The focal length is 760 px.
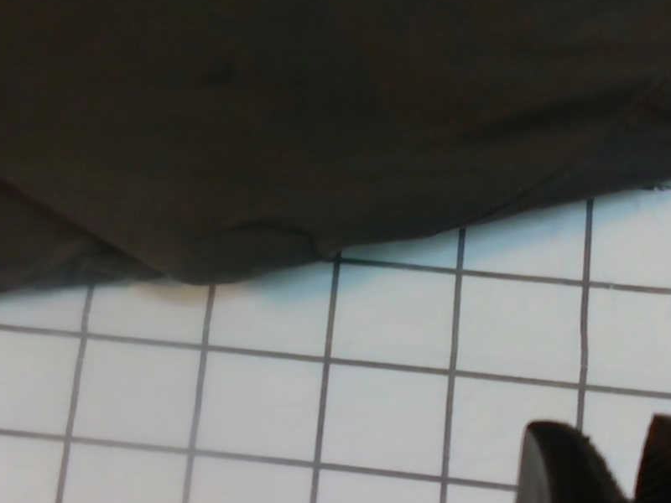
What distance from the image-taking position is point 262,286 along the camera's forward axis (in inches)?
11.90

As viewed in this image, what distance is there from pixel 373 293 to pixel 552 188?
0.267 ft

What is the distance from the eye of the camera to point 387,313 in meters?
0.298

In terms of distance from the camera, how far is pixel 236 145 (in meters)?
0.311

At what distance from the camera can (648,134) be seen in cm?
30.2

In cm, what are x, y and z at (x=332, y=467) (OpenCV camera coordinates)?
(-0.1, 8.3, 28.9)

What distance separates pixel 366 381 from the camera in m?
0.294

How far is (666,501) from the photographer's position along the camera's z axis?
0.097 m

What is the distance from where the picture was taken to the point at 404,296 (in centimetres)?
29.9

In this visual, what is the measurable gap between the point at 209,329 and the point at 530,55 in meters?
0.170

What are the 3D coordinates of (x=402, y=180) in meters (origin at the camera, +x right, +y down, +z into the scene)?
(0.026, -0.028, 0.303)

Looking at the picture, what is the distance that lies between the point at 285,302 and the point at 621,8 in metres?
0.181

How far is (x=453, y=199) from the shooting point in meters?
0.301

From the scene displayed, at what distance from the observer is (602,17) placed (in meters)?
0.314

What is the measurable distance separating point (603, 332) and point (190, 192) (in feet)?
0.559

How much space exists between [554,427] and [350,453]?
193 millimetres

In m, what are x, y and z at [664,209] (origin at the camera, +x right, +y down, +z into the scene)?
(0.129, -0.016, 0.300)

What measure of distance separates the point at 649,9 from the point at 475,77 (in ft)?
0.247
